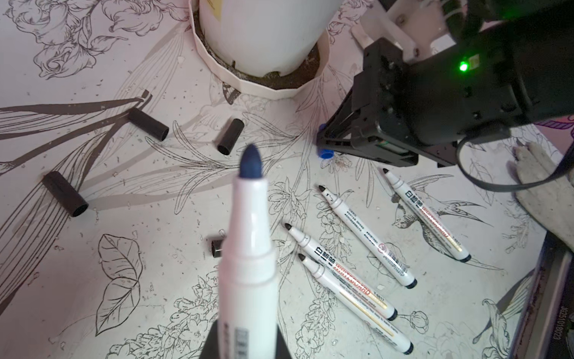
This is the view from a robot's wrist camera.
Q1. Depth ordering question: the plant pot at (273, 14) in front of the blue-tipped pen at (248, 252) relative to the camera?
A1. no

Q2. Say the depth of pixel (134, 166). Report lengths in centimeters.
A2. Estimated at 20.3 centimeters.

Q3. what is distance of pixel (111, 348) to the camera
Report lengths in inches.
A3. Somewhere near 6.2 inches.

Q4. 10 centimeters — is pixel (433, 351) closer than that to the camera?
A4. no

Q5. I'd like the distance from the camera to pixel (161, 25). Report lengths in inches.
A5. Depth: 10.3 inches.

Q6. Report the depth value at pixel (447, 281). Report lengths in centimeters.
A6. Somewhere near 30.3 centimeters.

